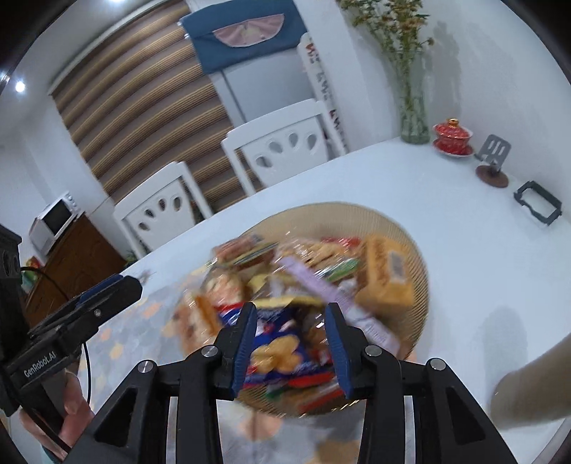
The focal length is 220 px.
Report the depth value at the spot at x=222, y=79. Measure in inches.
About 29.8 in from the camera.
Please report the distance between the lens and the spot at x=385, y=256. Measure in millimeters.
It's roughly 197 mm from the lens.
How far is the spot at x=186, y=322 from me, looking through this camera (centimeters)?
19.1 cm, roughly.
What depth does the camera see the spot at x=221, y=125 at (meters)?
It's 1.389 m away.
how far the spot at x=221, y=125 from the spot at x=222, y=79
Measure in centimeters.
Estimated: 67.5 cm.
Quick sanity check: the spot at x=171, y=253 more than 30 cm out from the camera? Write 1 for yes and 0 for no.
1
